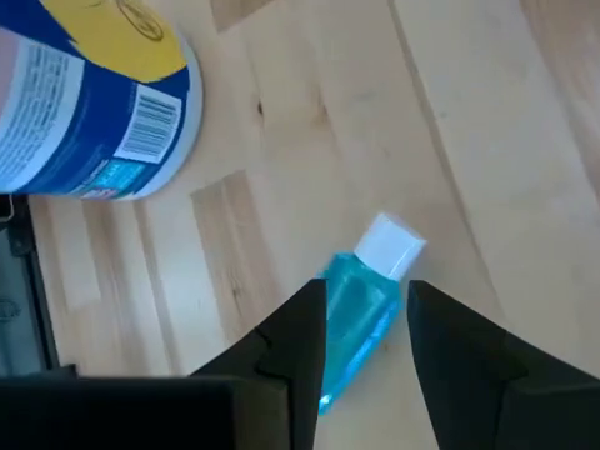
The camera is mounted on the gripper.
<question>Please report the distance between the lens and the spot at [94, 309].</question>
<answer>265 mm.</answer>
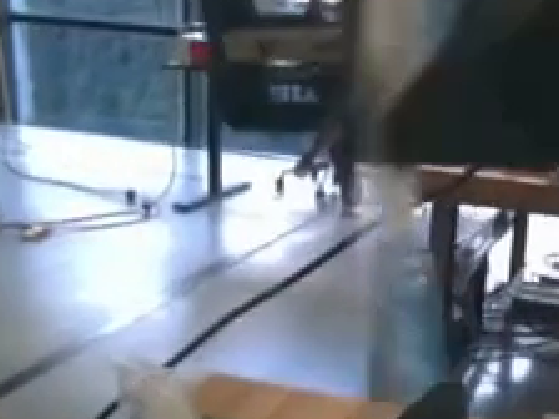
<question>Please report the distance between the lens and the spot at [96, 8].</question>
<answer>5114 mm.</answer>
